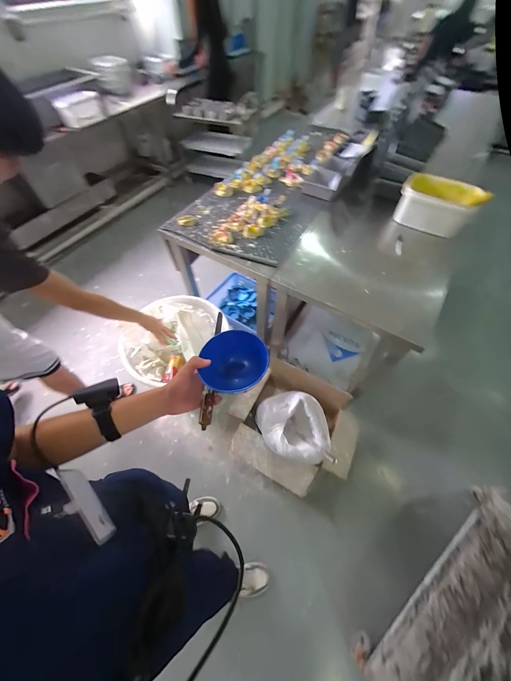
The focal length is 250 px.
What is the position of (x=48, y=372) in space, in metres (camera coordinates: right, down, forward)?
(-0.961, 0.150, 1.141)

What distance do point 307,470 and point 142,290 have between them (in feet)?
5.780

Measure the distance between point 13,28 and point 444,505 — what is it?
3.832 meters

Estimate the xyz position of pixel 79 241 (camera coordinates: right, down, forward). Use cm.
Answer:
(-154.6, -87.2, 215.8)

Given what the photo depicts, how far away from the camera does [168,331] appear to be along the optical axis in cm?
118.7

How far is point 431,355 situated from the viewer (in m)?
1.814

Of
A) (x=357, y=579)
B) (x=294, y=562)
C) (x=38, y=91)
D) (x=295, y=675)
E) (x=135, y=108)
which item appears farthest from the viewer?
(x=135, y=108)

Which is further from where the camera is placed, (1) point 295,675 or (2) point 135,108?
(2) point 135,108

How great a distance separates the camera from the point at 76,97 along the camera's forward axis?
166.8 centimetres

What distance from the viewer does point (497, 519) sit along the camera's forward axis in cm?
116.8

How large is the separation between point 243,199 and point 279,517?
1.967 metres

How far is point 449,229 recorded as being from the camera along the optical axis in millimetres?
1067

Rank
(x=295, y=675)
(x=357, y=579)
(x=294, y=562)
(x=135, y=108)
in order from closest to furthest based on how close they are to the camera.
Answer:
1. (x=295, y=675)
2. (x=357, y=579)
3. (x=294, y=562)
4. (x=135, y=108)

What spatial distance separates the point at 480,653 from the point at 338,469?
2.082 feet

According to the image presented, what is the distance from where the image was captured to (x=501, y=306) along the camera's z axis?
1.691 m

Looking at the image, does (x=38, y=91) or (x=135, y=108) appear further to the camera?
(x=135, y=108)

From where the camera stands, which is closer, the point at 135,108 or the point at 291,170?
the point at 291,170

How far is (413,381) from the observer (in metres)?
1.812

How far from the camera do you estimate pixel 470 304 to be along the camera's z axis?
1.774 m

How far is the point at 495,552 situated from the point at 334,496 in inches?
30.84

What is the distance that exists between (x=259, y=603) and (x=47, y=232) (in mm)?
2988

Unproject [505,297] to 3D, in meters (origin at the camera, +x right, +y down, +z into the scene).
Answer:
(1.736, -0.301, 1.705)

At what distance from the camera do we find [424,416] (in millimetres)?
1701
